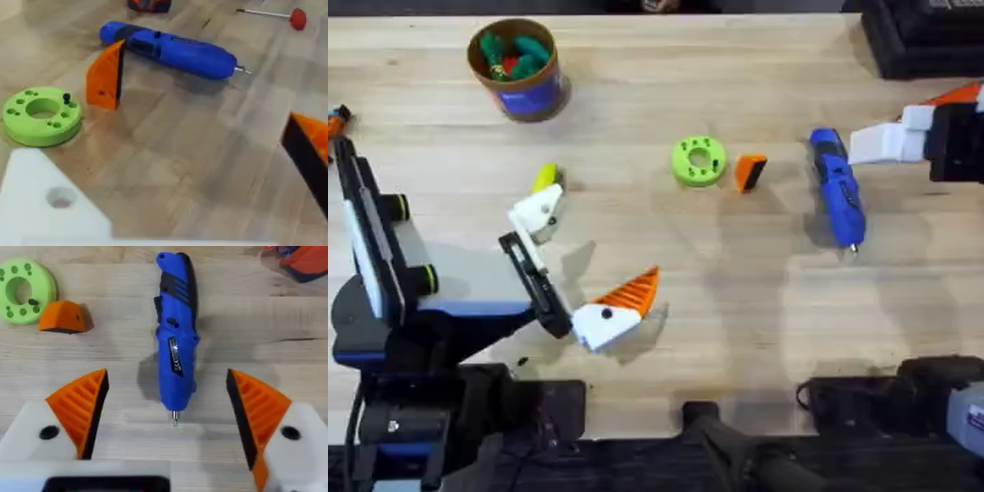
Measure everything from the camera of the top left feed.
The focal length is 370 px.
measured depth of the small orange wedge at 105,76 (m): 0.437
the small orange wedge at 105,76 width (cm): 4.2
